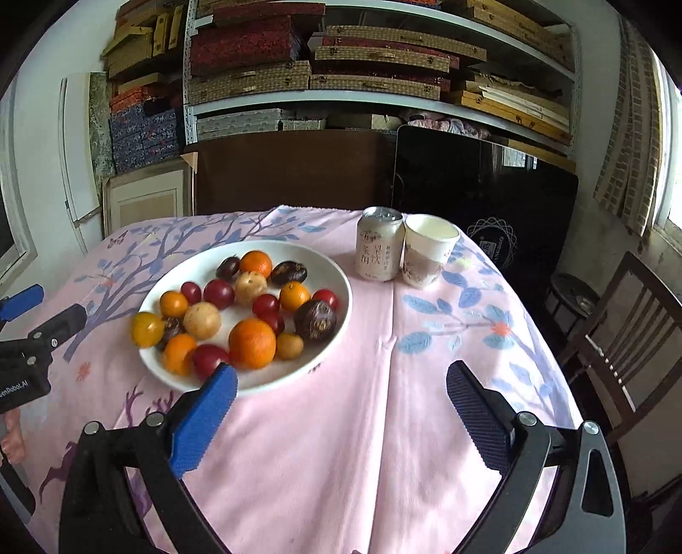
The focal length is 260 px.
Prompt: Point (241, 384) vs point (189, 269), which is nearer the lens? Format: JSON
Response: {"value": "point (241, 384)"}

Prompt: Out of point (433, 91) and the small orange seen at (179, 353), which one is the farther away? Format: JSON
Response: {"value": "point (433, 91)"}

Prompt: How much distance lies between point (331, 99) and point (145, 173), point to point, in inches? Format: JSON
Response: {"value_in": 36.7}

Prompt: Is a dark wrinkled passion fruit visible? Format: JSON
Response: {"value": true}

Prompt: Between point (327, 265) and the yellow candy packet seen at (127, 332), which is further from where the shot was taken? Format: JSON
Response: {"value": null}

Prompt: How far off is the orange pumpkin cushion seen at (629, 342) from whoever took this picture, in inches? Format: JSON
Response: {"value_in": null}

